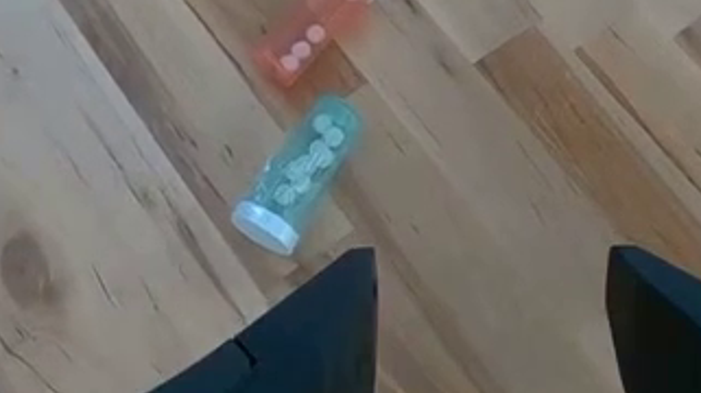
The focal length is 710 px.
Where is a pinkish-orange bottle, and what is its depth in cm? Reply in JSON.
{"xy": [324, 14], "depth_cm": 31.5}
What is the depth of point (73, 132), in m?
0.29
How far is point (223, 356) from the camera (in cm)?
7.0
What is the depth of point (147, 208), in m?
0.28
